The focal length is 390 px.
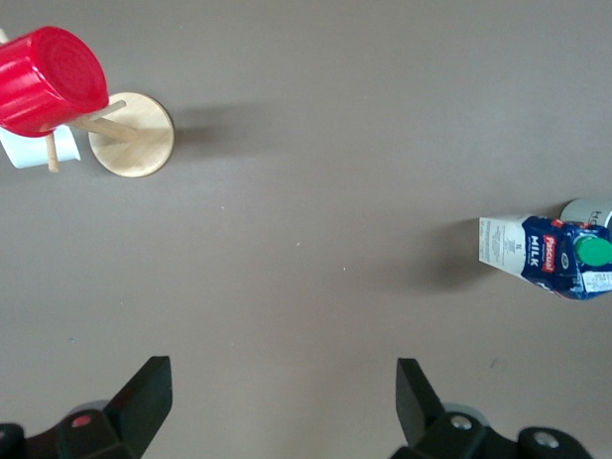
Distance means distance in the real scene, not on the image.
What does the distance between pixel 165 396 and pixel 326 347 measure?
0.511 meters

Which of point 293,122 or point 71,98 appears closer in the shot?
point 71,98

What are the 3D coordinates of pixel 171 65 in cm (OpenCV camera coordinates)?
(-20.2, -24.5, 57.8)

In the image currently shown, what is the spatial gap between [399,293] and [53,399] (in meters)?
0.605

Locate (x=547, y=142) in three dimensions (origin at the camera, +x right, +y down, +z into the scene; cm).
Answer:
(37.7, -13.6, 59.6)

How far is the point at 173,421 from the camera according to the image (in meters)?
0.646

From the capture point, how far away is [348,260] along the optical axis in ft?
2.017

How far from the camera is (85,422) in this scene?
0.102 m

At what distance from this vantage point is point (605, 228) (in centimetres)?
42.5

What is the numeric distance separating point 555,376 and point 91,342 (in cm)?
78.2

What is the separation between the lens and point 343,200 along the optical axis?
0.604m

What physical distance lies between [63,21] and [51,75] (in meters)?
0.376

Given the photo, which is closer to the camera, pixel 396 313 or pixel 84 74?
pixel 84 74

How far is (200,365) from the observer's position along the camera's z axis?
634 millimetres

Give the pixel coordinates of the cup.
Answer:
(594, 213)

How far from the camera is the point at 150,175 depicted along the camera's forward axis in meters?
0.597

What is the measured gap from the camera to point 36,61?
0.283 meters

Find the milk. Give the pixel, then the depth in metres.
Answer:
(548, 256), 0.459 metres
